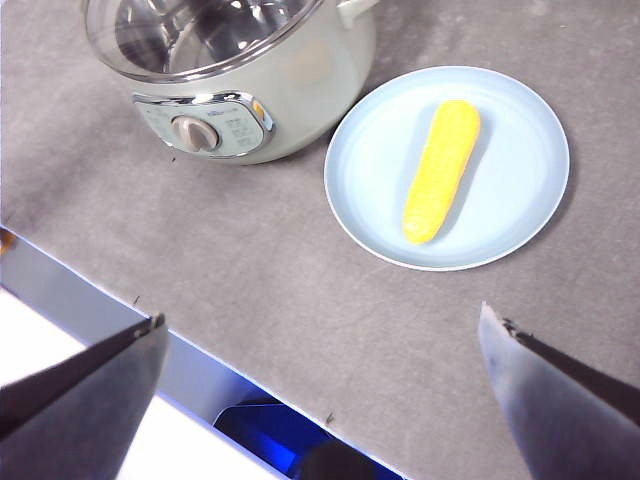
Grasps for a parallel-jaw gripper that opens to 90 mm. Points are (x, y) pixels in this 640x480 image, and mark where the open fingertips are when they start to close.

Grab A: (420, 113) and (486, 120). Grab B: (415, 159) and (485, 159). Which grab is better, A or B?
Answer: B

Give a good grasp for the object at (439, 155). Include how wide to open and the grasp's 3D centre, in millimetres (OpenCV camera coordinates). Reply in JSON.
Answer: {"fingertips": [[409, 173], [474, 189]], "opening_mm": 57, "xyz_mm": [98, -49, 390]}

